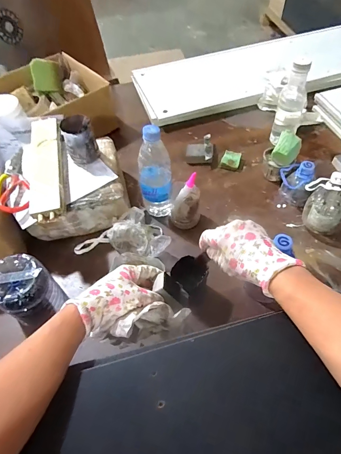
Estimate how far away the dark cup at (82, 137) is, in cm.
63.1
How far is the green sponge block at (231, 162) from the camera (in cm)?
78.2
